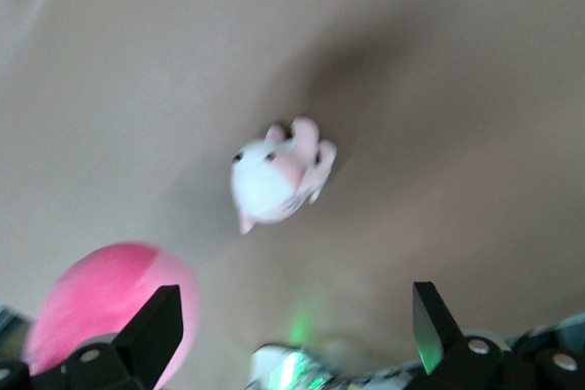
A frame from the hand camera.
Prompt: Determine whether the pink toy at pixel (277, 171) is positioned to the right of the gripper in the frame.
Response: no

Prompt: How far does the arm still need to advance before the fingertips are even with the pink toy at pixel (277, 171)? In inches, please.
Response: 13.9

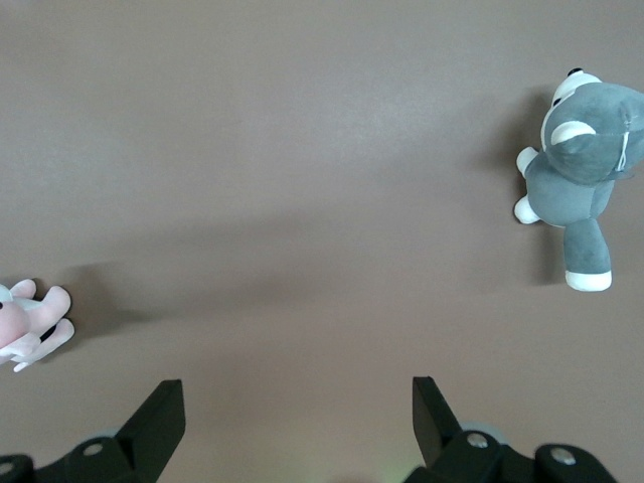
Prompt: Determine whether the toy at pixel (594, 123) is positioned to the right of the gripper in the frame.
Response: yes

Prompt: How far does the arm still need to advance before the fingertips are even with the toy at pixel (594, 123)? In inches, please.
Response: 10.7

